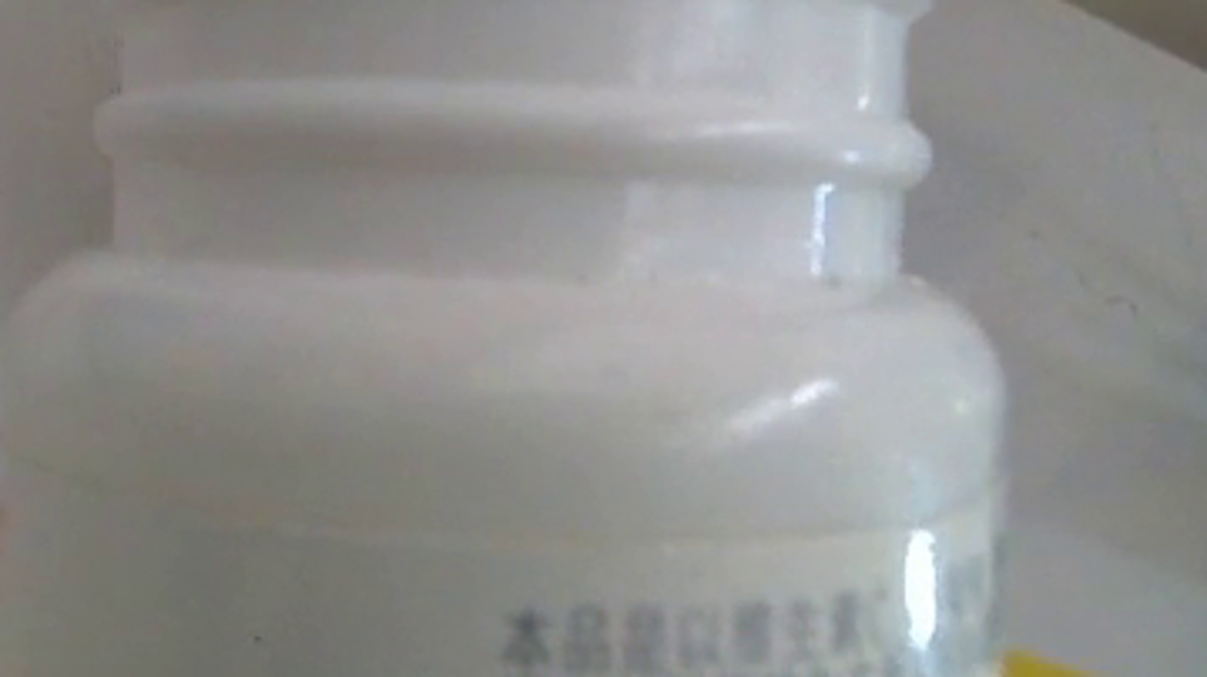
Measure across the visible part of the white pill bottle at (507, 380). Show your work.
Physical size ≈ 4.5 cm
Opposite edges: (11, 380), (997, 380)
Apparent size = 997 - 11 = 986 px
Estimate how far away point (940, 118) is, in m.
0.516
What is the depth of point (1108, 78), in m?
0.572
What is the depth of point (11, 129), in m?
0.389
